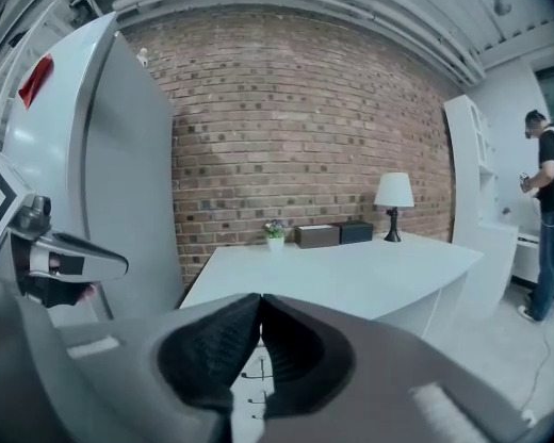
Would point (391, 113) be more than 0.6 m from the camera in this shot?
Answer:
yes
Check which of point (163, 79) and point (290, 282) is farther from the camera.
Answer:
point (163, 79)
How much distance separates the camera from point (345, 231)?
Answer:
0.809 m
I'd like the distance from the camera to point (247, 191).
Answer:
0.821 m
Tell me how far into the scene point (289, 130) sits, measured from the camera.
Answer:
0.814 m
